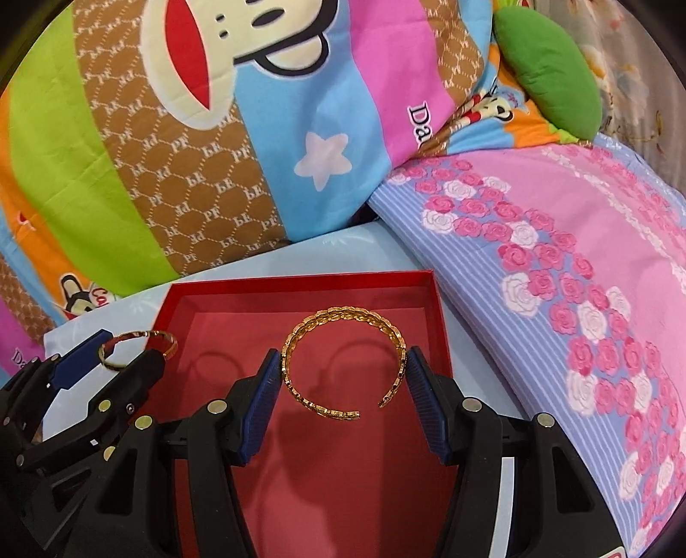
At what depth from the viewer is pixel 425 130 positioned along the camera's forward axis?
0.264 meters

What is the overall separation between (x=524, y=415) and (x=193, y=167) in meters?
0.347

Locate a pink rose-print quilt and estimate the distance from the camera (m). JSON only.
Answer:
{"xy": [558, 279], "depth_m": 0.174}

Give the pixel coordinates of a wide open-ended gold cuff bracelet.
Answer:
(339, 331)

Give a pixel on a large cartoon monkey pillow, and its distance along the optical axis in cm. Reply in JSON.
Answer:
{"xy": [193, 129], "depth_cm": 17.6}

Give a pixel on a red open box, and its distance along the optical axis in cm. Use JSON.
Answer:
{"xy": [300, 281], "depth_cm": 20.6}

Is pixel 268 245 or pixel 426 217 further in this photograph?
pixel 268 245

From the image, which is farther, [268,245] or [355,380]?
[268,245]

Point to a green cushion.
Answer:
(549,73)

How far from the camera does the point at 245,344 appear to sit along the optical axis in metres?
0.224

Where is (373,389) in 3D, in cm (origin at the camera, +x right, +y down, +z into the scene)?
(2.1, 7.5, 18.8)

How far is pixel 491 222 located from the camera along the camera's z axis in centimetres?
22.4

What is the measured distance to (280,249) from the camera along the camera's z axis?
286 mm

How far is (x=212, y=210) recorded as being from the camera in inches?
8.89

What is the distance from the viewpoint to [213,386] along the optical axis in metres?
0.202

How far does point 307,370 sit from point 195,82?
268mm

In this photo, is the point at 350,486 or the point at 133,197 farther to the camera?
the point at 133,197

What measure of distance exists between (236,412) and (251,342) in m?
0.165

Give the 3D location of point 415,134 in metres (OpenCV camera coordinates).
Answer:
(0.082, -0.178, 0.263)

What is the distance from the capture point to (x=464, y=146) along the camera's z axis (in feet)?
0.992

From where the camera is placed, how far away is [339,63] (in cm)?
18.9

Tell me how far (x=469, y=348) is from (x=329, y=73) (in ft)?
0.906
